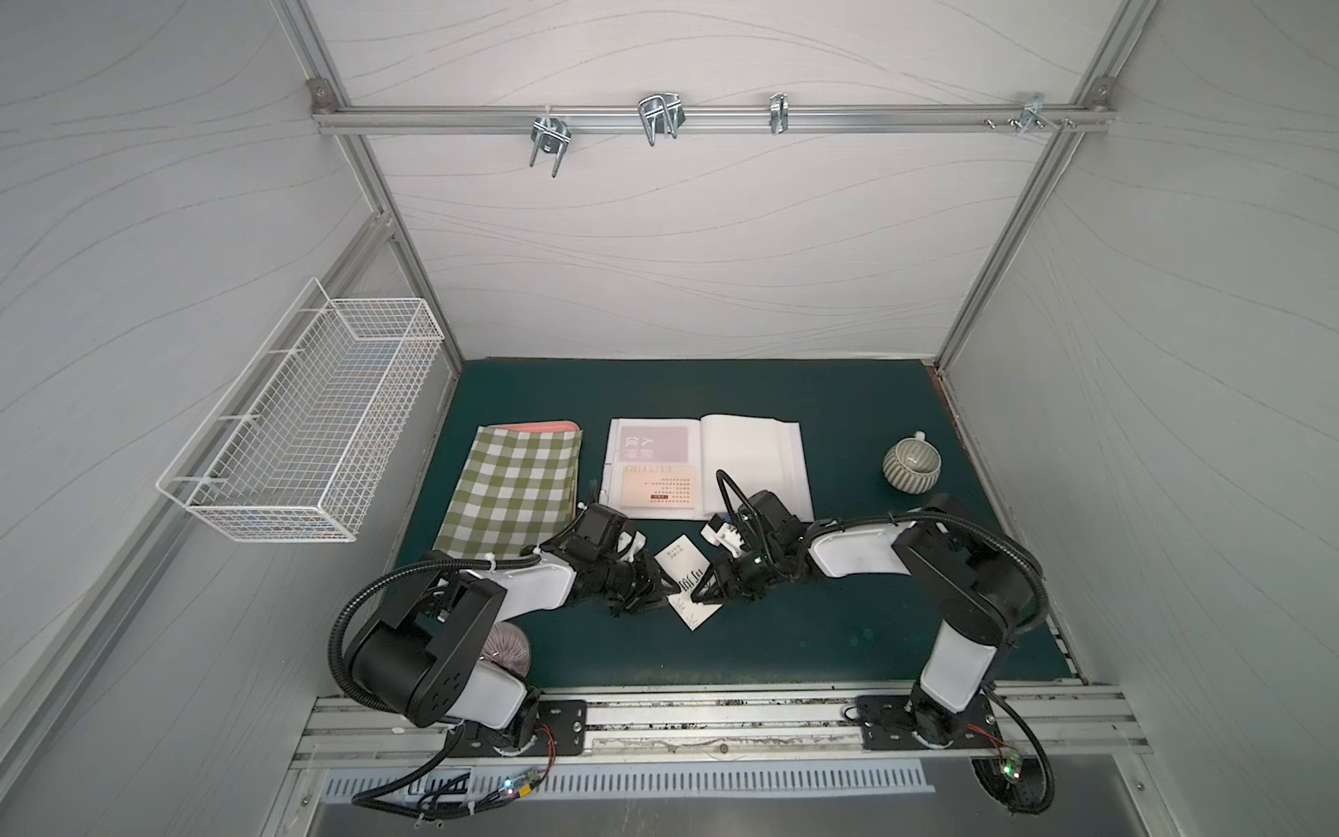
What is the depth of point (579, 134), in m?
0.862
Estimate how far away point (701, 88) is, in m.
0.807
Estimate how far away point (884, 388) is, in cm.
120.8
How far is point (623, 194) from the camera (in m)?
0.931
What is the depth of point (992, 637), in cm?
47.6
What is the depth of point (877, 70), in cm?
79.1
